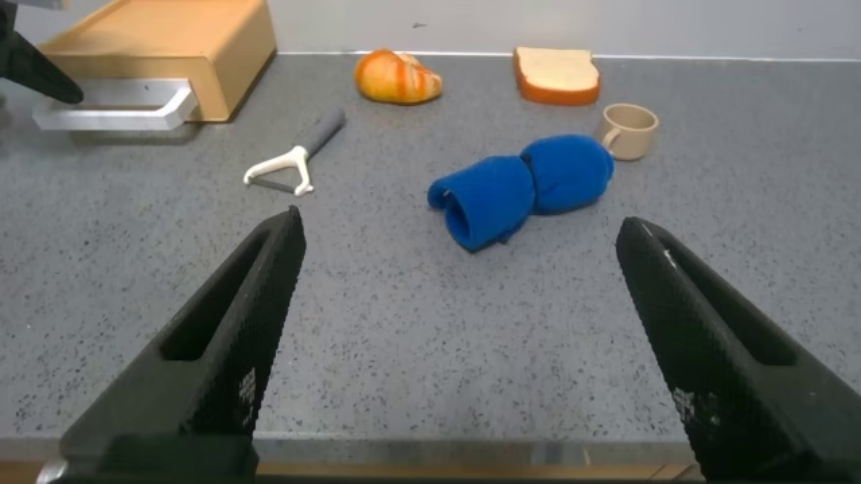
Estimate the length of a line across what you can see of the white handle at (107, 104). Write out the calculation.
Real size ≈ 15.5 cm
Edges: (38, 104), (197, 104)
Size in the image = 197 − 38 = 159 px
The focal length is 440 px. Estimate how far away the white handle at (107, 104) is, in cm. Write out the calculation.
Distance = focal length × real size ÷ size in the image = 440 × 15.5 ÷ 159 = 42.9 cm
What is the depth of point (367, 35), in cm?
61.6
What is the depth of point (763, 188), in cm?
40.5
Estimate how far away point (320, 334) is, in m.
0.30
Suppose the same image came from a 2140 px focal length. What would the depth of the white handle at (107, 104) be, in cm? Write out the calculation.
Distance = focal length × real size ÷ size in the image = 2140 × 15.5 ÷ 159 = 208.6 cm
